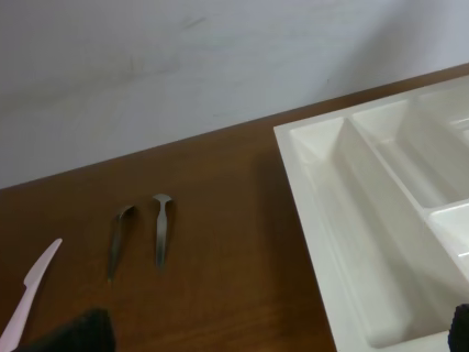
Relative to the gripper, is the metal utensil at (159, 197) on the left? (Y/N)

Y

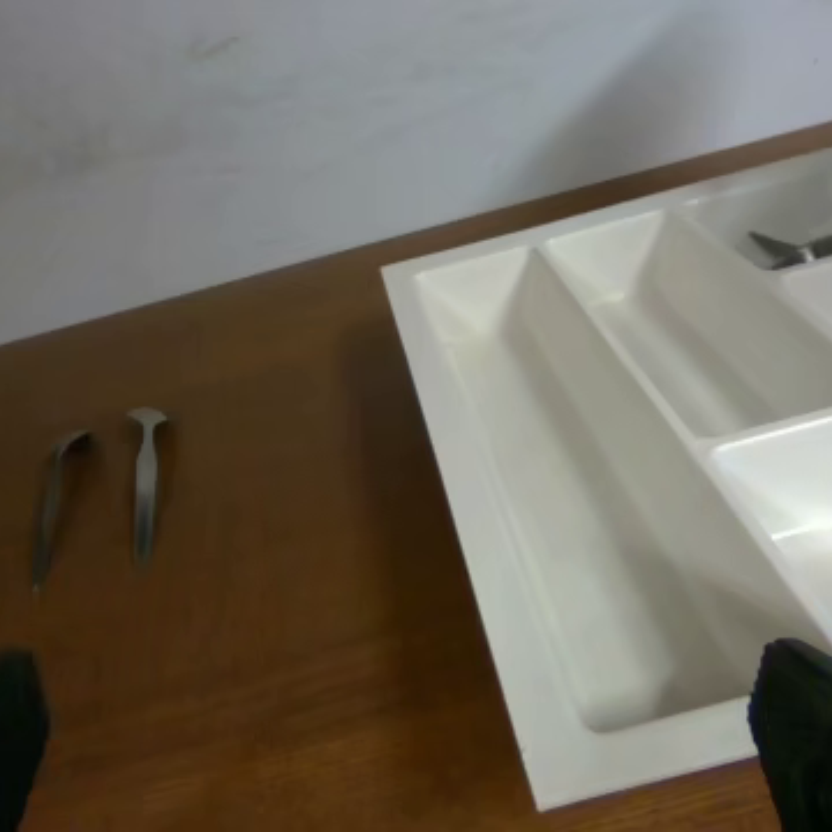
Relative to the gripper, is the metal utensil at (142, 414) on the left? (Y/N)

Y

